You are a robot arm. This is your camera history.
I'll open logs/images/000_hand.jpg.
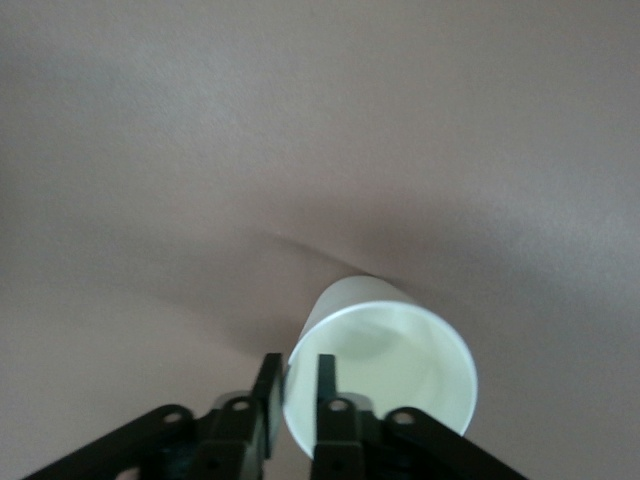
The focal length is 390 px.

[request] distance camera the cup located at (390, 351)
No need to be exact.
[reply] about 235 millimetres
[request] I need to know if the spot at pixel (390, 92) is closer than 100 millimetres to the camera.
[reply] no
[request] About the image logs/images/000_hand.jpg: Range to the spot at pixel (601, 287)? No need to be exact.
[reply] about 231 millimetres
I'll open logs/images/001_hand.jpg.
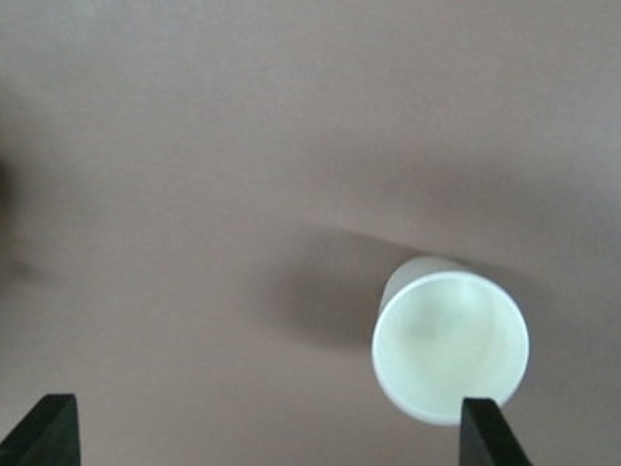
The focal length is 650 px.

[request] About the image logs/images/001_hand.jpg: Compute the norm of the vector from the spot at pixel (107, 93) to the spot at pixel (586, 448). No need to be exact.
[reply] about 374 millimetres
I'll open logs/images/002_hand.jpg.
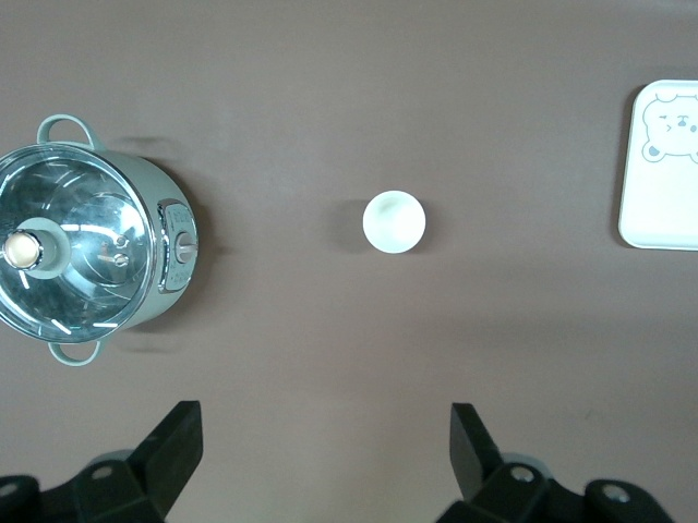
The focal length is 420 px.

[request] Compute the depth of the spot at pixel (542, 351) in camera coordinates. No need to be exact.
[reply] about 614 millimetres
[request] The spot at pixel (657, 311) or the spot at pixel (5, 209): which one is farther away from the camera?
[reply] the spot at pixel (657, 311)
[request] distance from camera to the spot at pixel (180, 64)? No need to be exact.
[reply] about 596 millimetres
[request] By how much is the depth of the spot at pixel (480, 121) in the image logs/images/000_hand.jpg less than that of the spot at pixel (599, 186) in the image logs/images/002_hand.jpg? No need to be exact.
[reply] 368 millimetres
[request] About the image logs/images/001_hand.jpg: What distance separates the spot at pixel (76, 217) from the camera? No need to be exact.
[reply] about 403 millimetres
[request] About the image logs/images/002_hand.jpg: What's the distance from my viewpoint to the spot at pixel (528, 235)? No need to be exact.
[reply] about 595 millimetres
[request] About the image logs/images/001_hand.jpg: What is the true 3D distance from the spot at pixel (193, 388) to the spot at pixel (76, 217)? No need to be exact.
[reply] about 131 millimetres
